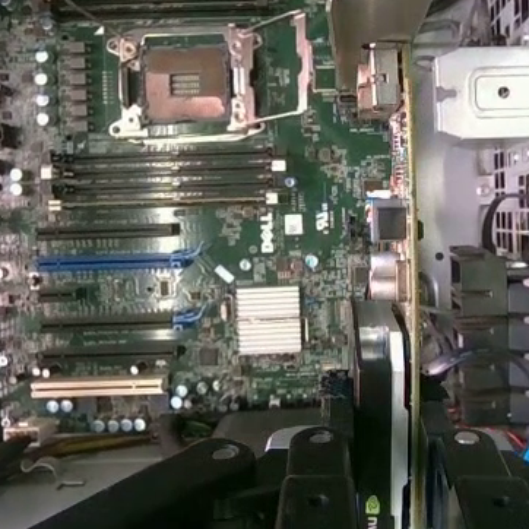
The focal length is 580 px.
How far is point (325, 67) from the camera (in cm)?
38.4
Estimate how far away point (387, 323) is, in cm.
14.1
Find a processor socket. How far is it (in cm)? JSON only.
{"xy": [186, 89], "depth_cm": 38.0}
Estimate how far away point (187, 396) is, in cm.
38.4
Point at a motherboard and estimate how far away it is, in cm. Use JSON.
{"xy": [180, 177], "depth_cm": 38.2}
